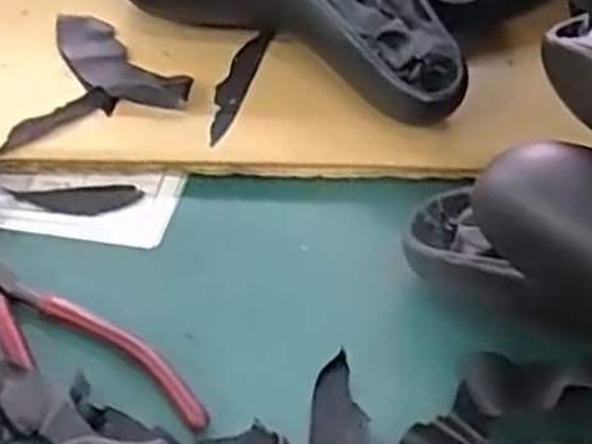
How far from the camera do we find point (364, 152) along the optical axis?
470 mm

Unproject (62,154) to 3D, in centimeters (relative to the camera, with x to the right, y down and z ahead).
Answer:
(-12.3, -3.6, 48.3)

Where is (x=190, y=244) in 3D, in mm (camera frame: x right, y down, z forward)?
(-52, 11, 454)

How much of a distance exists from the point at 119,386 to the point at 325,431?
9.0 centimetres

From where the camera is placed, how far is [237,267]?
440 mm

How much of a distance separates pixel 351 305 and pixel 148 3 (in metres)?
0.22

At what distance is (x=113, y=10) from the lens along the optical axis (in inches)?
22.17

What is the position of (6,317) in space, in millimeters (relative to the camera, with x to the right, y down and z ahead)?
(-131, 43, 422)

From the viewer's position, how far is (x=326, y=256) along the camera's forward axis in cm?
43.9

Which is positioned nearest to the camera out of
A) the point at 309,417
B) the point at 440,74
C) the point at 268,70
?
the point at 309,417

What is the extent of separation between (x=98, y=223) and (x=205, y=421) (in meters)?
0.13

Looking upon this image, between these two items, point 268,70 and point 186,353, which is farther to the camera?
point 268,70

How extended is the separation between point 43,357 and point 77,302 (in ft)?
0.11

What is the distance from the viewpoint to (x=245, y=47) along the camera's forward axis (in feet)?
1.74

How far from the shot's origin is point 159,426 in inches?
14.98

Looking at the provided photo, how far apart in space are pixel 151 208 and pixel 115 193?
2.3 cm

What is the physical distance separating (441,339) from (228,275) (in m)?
0.11

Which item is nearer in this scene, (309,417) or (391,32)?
(309,417)

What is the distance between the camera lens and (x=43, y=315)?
42.5 centimetres

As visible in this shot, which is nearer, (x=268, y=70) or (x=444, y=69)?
(x=444, y=69)

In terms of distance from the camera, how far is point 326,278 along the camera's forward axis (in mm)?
430

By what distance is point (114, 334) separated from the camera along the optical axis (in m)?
0.41

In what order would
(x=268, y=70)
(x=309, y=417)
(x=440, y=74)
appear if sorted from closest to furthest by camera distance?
(x=309, y=417)
(x=440, y=74)
(x=268, y=70)
